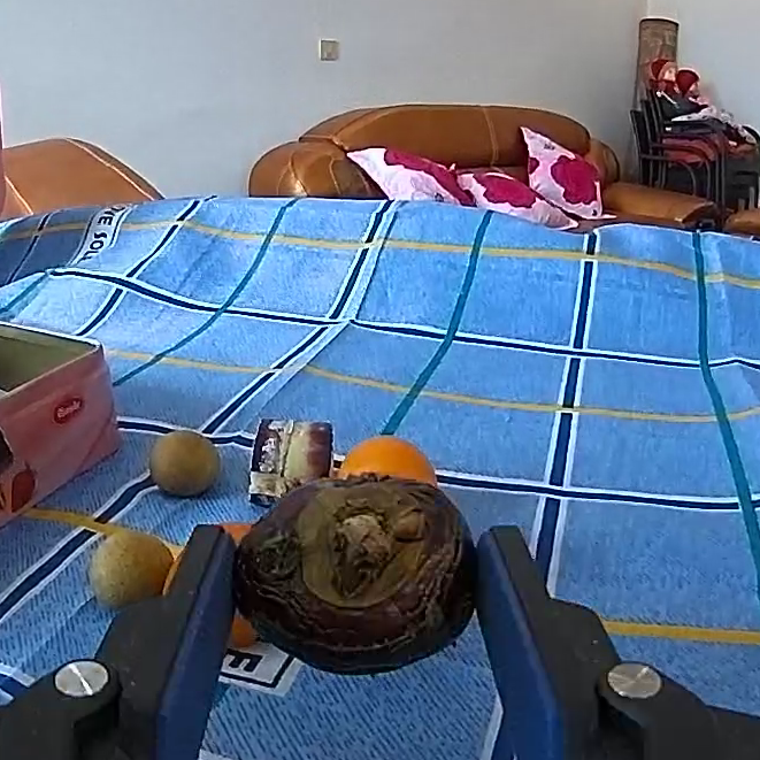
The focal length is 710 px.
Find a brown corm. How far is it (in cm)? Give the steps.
Location: (355, 576)
Edges: (264, 637), (457, 509)
Apparent span = √((457 - 264)² + (637 - 509)²) = 232 px
Actual span ≈ 3.9 cm
Depth = focal length · actual span / apparent span = 710 · 3.9 / 232 = 11.9 cm
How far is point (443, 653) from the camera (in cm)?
19.0
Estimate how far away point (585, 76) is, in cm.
375.9
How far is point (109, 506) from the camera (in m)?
0.258
